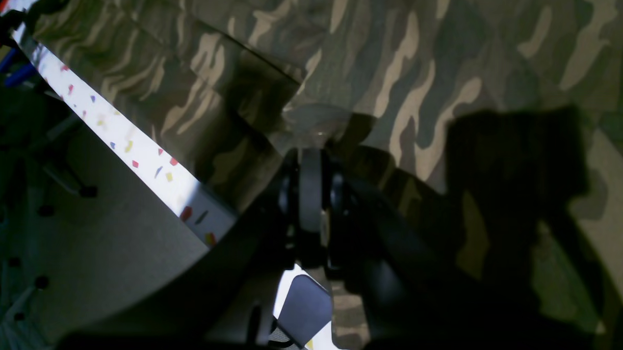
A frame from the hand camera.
**Seen from the camera, which is farther off, the spot at (295, 284) or the spot at (599, 269)?**
the spot at (295, 284)

**How far away does the spot at (615, 77) sit from the point where this was shot?**
around 12.7 centimeters

**Can you estimate how far the spot at (599, 269) is from the spot at (417, 118)?**
around 11.0 centimeters

**Check if the spot at (417, 118) is closer to camera than the spot at (212, 130).**
yes

**Camera distance of the spot at (76, 213)?**
around 162.9 centimeters

**The spot at (199, 11) is less than 40 centimeters from camera, true?**
yes

**How far from the spot at (199, 11) is the spot at (615, 77)?**
around 27.4 centimeters

